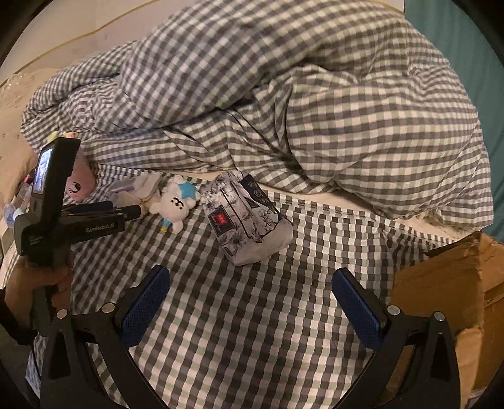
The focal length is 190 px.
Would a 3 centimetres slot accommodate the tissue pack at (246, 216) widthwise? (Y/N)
N
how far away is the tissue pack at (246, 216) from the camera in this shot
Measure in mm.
It's roughly 241 millimetres from the lens.
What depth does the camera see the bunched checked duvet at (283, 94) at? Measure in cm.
I'd estimate 20.1 centimetres.
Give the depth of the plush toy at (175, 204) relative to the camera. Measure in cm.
Roughly 24.5 centimetres from the viewpoint.
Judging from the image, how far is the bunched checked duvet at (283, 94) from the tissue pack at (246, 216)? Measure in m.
I'd say 0.160 metres.
